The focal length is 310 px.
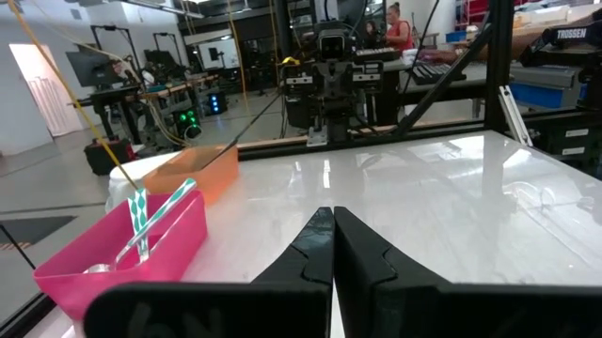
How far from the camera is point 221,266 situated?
38.7 cm

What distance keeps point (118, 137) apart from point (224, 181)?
3.418 m

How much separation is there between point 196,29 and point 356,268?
4492mm

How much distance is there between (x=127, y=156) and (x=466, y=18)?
154.32 inches

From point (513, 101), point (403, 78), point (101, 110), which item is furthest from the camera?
point (101, 110)

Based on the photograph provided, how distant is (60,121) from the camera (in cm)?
430.5

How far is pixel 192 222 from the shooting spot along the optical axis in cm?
42.5

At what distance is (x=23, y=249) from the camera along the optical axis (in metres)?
2.059

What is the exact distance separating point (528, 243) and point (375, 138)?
42.7 centimetres

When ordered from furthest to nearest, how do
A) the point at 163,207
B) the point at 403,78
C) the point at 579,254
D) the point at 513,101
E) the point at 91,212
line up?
the point at 91,212 → the point at 403,78 → the point at 513,101 → the point at 163,207 → the point at 579,254

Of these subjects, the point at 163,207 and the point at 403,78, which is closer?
the point at 163,207

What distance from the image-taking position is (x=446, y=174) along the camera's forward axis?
50.8 centimetres

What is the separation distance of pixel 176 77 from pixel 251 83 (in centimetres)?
95.0

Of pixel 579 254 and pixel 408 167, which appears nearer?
pixel 579 254

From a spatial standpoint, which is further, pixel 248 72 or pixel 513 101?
pixel 248 72

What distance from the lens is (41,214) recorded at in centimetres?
250.4

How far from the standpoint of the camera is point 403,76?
1.117 meters

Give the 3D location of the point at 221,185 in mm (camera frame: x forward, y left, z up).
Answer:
(616, 166, -28)

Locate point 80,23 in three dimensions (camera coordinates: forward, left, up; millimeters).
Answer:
(3843, 2848, 1902)

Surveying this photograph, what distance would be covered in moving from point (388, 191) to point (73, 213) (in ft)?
9.194

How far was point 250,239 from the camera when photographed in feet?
1.409

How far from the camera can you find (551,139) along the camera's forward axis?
745mm

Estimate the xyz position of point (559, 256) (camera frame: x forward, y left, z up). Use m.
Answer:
(0.308, -0.261, -0.087)
